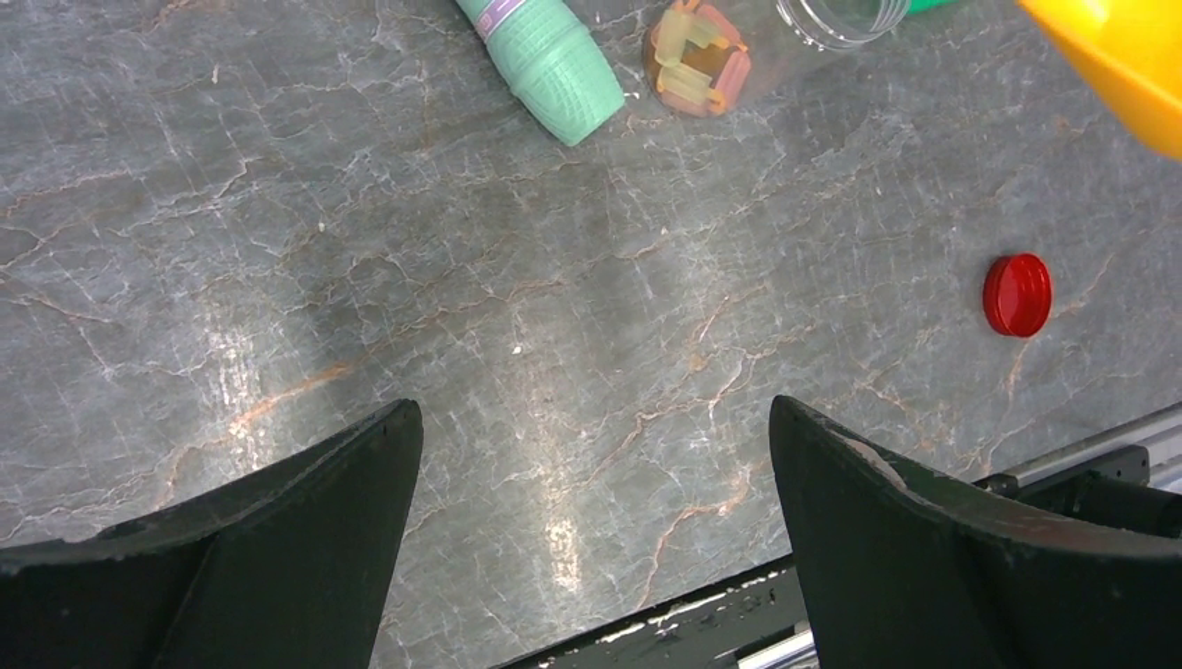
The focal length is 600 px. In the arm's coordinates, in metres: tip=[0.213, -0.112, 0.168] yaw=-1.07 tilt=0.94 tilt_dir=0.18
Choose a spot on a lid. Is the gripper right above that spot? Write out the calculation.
Lid: at (1019, 293)
Where the gripper would land: (467, 371)
Gap right in the picture: about 0.418 m
Gap up in the picture: about 0.046 m
Picture right, in the arm's axes = (cos(yaw), sin(yaw)) = (cos(-1.07), sin(-1.07)) = (0.480, -0.877)
Picture up, in the arm's axes = (-sin(yaw), cos(yaw)) = (0.877, 0.480)
Move = gap right * picture right + gap up * picture up = 0.418 * (0.480, -0.877) + 0.046 * (0.877, 0.480) = (0.241, -0.345) m
New position = tip + move = (0.213, -0.112) + (0.241, -0.345) = (0.454, -0.457) m
Length of the move = sqrt(0.241^2 + (-0.345)^2) = 0.421 m
Lined up (within 0.02 m)? 0.421 >= 0.02, so no
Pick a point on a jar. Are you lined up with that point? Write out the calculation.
Jar: at (728, 48)
Where the gripper would land: (467, 371)
Gap right in the picture: about 0.114 m
Gap up in the picture: about 0.154 m
Picture right, in the arm's axes = (cos(yaw), sin(yaw)) = (cos(-1.07), sin(-1.07)) = (0.480, -0.877)
Picture up, in the arm's axes = (-sin(yaw), cos(yaw)) = (0.877, 0.480)
Move = gap right * picture right + gap up * picture up = 0.114 * (0.480, -0.877) + 0.154 * (0.877, 0.480) = (0.190, -0.026) m
New position = tip + move = (0.213, -0.112) + (0.190, -0.026) = (0.403, -0.138) m
Length of the move = sqrt(0.190^2 + (-0.026)^2) = 0.192 m
Lined up (within 0.02 m)? 0.192 >= 0.02, so no
